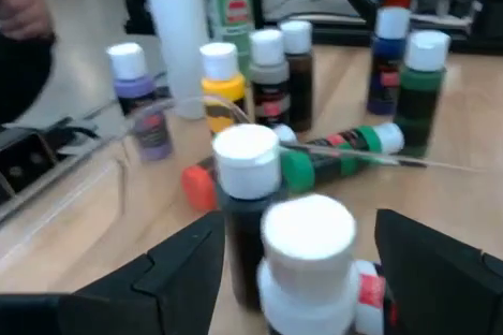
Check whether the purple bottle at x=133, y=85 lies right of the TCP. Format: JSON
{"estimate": false}

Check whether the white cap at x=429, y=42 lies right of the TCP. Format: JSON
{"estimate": true}

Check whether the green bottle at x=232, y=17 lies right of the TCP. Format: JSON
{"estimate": false}

